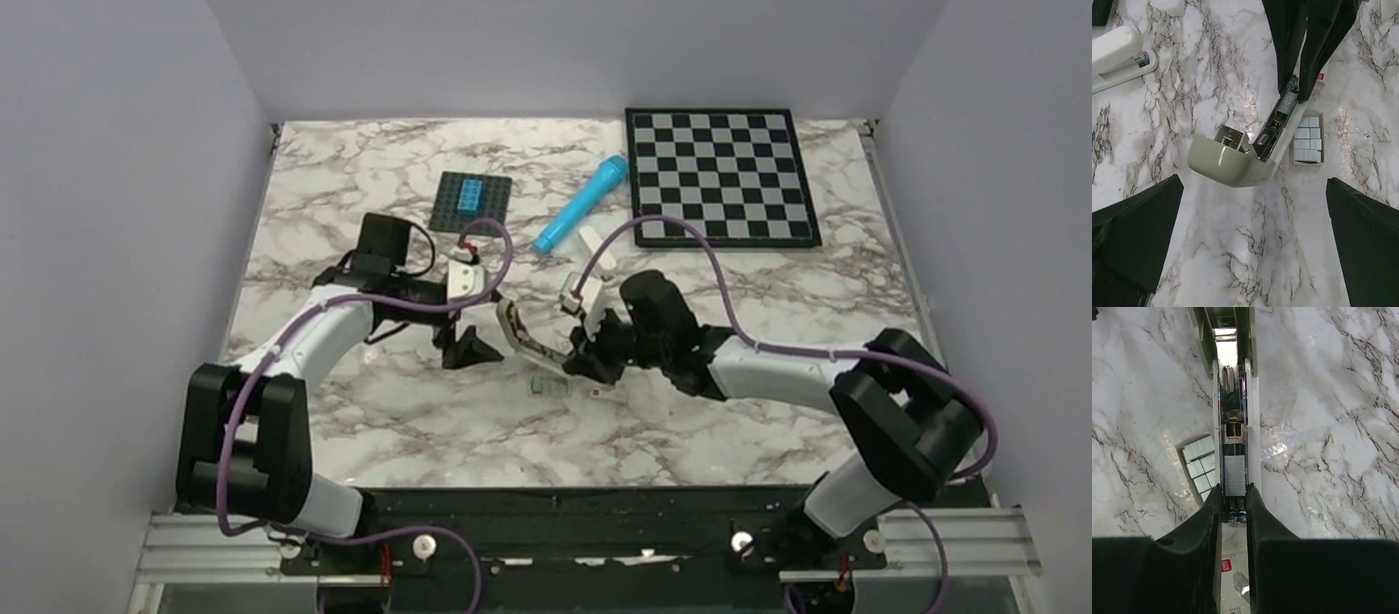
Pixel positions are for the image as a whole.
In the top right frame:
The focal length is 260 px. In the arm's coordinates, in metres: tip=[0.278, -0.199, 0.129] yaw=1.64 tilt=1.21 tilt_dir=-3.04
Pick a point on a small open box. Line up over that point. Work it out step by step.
Small open box: at (1308, 140)
Where the gripper would land: (1267, 208)
Error right in the picture ≈ 0.043 m
Error up in the picture ≈ 0.068 m
Picture right, in the arm's axes = (cos(yaw), sin(yaw)) = (cos(1.64), sin(1.64)) = (-0.069, 0.998)
Picture up, in the arm's axes = (-sin(yaw), cos(yaw)) = (-0.998, -0.069)
Move = error right × picture right + error up × picture up = 0.043 × (-0.069, 0.998) + 0.068 × (-0.998, -0.069) = (-0.071, 0.038) m
New position = tip + move = (0.278, -0.199) + (-0.071, 0.038) = (0.207, -0.161) m
Length of the move = √((-0.071)² + 0.038²) = 0.081 m
Lined up before the move (within 0.02 m)? 0.081 ≥ 0.02, so no
